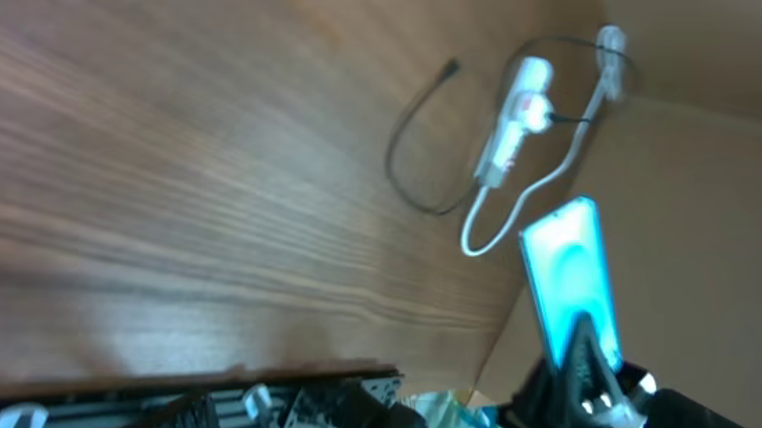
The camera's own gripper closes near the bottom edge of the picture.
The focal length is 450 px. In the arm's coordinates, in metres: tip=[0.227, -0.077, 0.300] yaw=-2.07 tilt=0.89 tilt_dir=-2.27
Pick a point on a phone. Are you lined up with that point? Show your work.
Phone: at (563, 250)
Spot straight below the gripper: (17, 106)
Offset right in the image ~ 0.202 m
Offset up in the image ~ -0.090 m
Image right, in the arm's axes = (cos(yaw), sin(yaw)) = (cos(-2.07), sin(-2.07)) = (-0.479, -0.878)
Image up, in the arm's axes = (-sin(yaw), cos(yaw)) = (0.878, -0.479)
Move = offset right * image right + offset up * image up = 0.202 * (-0.479, -0.878) + (-0.090) * (0.878, -0.479) = (-0.176, -0.134) m
New position = tip + move = (0.227, -0.077) + (-0.176, -0.134) = (0.051, -0.211) m
Length of the move = sqrt((-0.176)**2 + (-0.134)**2) = 0.221 m
Lined up (within 0.02 m)? 0.221 >= 0.02, so no
